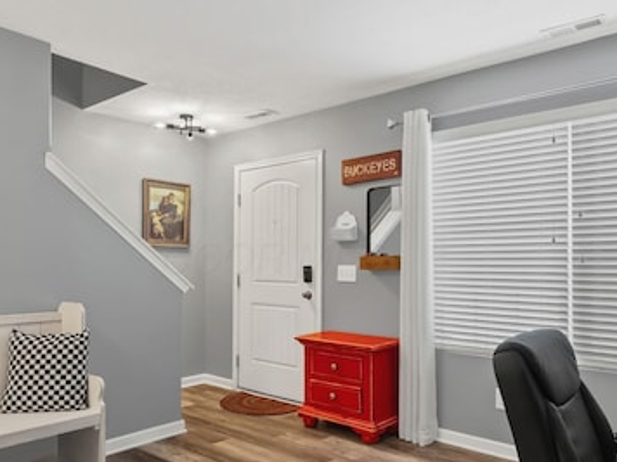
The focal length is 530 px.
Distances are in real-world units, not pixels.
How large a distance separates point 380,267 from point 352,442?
129 centimetres

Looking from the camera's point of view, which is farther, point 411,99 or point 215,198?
point 215,198

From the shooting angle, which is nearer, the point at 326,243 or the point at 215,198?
the point at 326,243

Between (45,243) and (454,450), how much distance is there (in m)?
2.98

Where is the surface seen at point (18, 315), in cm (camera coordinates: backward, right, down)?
(-295, -167, 49)

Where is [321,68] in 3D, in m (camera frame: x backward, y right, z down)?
(-3.73, 0.08, -1.10)

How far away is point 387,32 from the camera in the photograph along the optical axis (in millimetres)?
3188

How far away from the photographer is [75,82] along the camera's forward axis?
447 cm

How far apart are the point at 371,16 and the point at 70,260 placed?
2280 millimetres

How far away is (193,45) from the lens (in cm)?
332

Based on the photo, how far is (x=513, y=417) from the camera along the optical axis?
1509 millimetres

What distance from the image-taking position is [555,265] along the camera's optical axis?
132 inches

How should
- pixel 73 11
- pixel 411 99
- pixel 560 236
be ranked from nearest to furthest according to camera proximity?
pixel 73 11
pixel 560 236
pixel 411 99

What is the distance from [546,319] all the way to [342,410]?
1.53 metres

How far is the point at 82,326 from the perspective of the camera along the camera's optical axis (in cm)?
300

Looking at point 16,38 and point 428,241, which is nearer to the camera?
point 16,38

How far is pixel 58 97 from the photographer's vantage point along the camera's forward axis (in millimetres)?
4372

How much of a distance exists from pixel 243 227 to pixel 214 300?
0.86 metres

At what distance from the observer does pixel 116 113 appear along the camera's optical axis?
15.4 feet

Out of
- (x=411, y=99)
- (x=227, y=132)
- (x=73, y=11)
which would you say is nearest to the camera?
(x=73, y=11)

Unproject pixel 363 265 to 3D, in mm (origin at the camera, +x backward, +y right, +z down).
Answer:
(-4199, 414, 277)

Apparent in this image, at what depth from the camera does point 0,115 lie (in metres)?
2.97

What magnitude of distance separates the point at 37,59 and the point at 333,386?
2950mm
